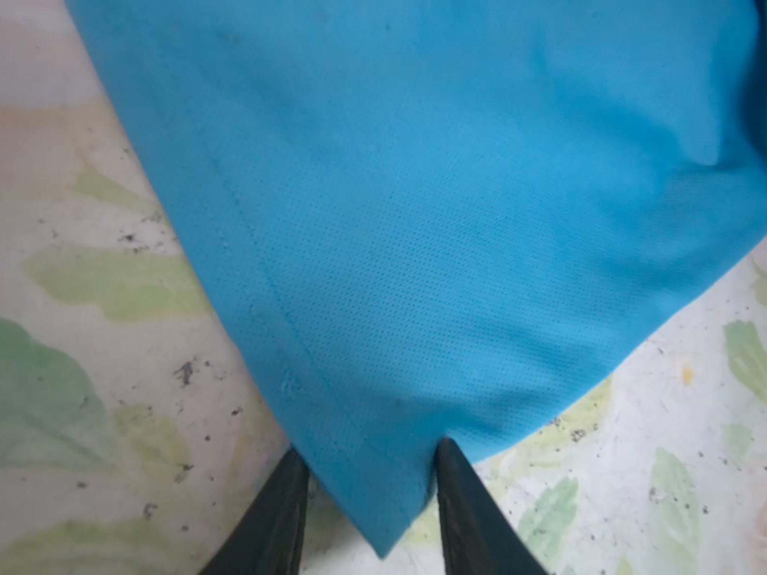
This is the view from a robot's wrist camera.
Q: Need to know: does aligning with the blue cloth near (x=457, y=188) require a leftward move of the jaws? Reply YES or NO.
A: NO
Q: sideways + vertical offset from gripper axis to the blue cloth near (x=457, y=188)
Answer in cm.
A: 2.9 right, then 6.4 up
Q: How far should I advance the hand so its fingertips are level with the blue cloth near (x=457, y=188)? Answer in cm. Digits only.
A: 4.5
